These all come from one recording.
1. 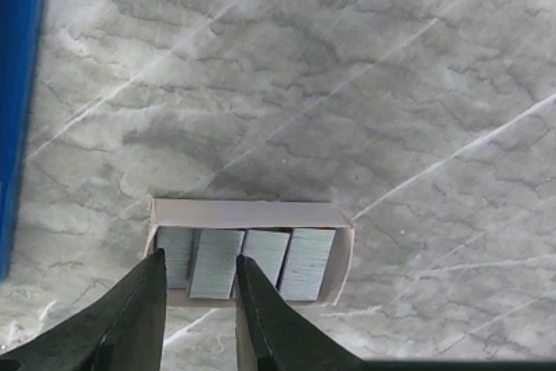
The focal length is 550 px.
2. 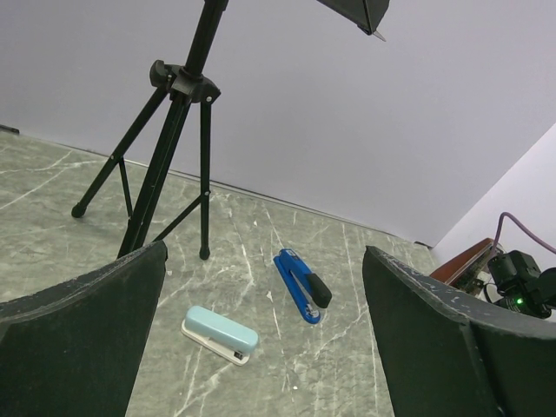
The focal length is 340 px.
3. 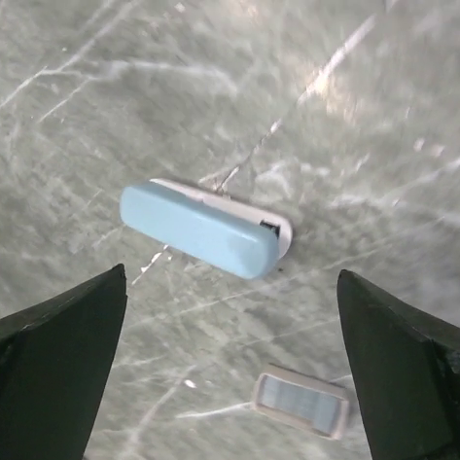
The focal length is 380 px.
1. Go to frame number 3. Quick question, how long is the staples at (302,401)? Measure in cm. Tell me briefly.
Maybe 6.4 cm.
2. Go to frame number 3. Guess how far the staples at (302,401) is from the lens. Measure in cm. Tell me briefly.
Looks like 25.2 cm.
